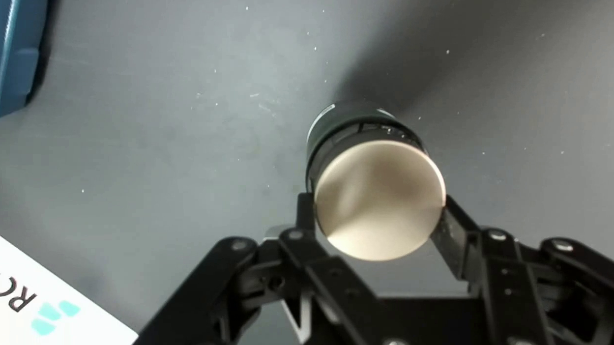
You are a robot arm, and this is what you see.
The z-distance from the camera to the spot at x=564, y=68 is 300 mm.
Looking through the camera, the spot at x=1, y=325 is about 390 mm away.
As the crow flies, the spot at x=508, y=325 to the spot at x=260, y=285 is 69 mm.
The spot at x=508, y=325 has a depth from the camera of 74 mm.
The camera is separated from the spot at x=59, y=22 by 322 mm.
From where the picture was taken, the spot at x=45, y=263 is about 430 mm away.
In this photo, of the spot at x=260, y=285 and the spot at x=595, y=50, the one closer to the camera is the spot at x=260, y=285.
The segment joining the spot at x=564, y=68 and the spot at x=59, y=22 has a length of 436 mm.
